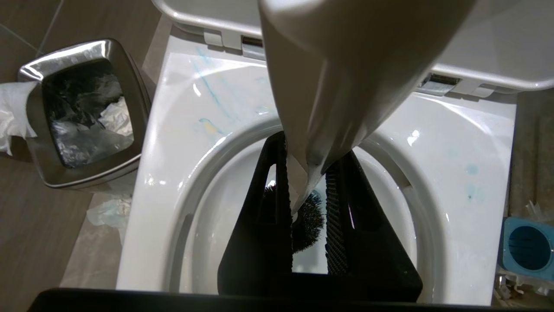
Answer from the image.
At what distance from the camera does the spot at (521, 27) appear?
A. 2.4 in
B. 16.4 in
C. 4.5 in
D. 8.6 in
D. 8.6 in
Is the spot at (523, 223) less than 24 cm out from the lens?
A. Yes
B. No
B. No
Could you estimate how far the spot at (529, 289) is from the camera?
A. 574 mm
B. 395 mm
A. 574 mm
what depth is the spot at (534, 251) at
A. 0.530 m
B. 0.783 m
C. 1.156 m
A. 0.530 m
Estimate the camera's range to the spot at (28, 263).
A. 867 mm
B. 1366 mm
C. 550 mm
C. 550 mm
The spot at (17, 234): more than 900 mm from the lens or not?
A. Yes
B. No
B. No
